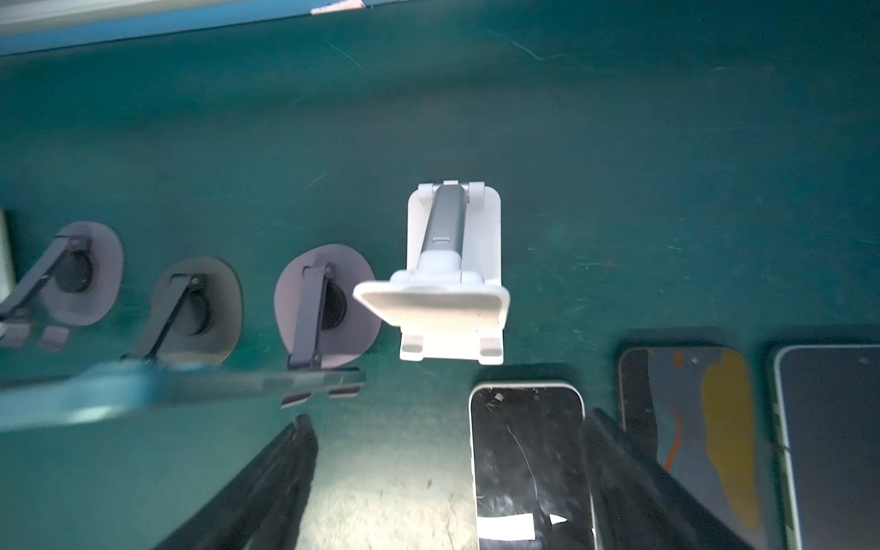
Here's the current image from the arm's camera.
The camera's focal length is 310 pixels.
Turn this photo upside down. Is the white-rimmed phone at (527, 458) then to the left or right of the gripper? left
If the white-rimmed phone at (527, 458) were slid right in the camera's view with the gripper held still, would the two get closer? no
